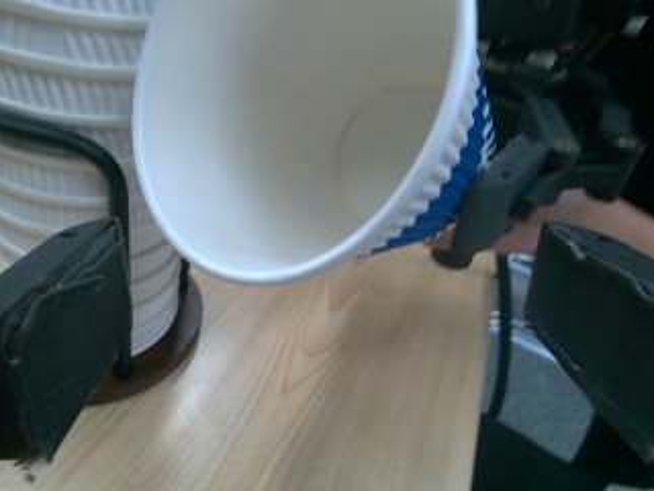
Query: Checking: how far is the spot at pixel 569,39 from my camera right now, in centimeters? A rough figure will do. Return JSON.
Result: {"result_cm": 19}
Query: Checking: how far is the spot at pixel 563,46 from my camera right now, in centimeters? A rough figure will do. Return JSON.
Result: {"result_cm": 18}
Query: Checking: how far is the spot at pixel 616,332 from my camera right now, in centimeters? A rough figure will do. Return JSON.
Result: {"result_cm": 7}
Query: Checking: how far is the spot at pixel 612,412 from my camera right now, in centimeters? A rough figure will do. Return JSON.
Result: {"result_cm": 7}
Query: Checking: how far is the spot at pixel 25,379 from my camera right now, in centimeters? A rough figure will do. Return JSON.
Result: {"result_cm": 6}
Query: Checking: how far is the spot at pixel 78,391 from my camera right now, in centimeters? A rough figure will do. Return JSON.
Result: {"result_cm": 7}
